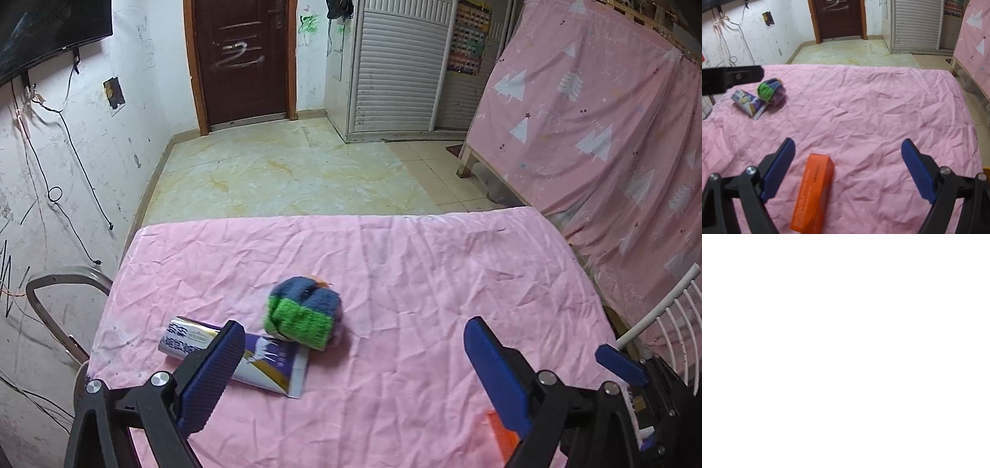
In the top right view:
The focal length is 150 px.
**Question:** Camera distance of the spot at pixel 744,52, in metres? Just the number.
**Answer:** 1.038

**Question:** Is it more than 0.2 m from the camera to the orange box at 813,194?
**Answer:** no

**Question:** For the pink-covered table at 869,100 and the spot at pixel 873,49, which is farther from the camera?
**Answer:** spot at pixel 873,49

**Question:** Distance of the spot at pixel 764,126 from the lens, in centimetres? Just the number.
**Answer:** 22.5

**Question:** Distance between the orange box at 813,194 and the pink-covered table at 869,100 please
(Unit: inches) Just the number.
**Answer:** 6.5

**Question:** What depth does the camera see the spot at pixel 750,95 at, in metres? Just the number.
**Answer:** 0.261

